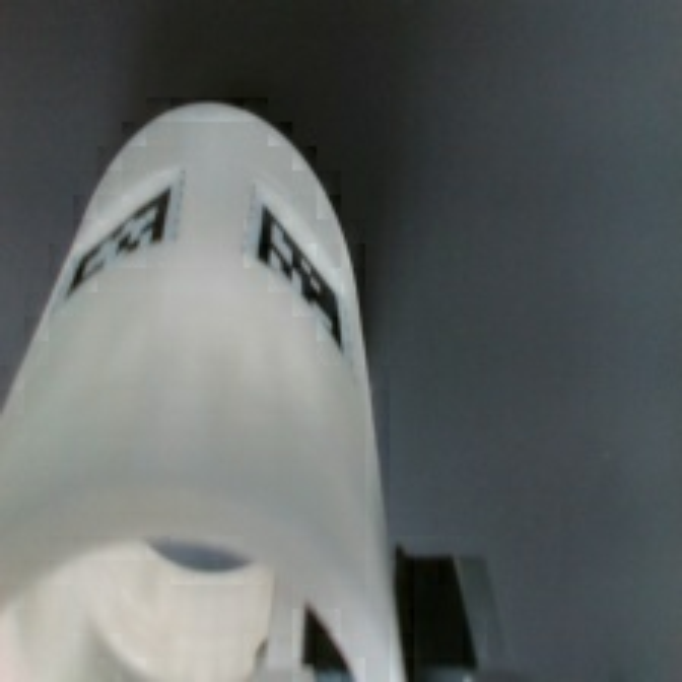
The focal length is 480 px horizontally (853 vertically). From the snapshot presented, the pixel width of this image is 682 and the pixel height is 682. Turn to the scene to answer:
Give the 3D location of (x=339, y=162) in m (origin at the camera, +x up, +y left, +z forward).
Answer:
(0.031, 0.002, 0.151)

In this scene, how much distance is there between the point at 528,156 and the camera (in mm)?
147

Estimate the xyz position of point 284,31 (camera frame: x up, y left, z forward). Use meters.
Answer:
(0.051, 0.018, 0.145)

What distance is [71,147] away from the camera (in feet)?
0.51

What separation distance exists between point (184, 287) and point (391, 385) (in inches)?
3.65

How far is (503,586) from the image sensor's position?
17.3cm

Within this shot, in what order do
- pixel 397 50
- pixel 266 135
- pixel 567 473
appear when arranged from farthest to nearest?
pixel 567 473 > pixel 397 50 > pixel 266 135

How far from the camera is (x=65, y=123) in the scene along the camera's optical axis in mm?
154

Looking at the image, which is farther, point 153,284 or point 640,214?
point 640,214

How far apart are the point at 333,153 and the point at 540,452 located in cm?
8.9

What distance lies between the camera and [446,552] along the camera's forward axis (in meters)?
0.17

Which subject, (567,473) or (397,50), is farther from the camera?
(567,473)

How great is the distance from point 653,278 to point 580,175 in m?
0.03

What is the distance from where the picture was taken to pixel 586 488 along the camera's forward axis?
0.17 meters

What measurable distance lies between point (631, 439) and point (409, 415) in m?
0.07

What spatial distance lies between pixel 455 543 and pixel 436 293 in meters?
0.05

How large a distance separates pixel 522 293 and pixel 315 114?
0.07 metres

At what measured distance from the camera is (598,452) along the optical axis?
0.16 m

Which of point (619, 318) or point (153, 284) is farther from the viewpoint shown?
point (619, 318)

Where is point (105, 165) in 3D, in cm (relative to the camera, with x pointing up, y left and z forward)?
(3.1, 7.7, 15.5)

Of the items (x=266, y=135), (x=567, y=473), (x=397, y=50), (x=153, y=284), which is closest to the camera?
(x=153, y=284)

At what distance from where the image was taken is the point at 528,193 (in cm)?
14.9

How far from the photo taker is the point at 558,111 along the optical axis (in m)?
0.14
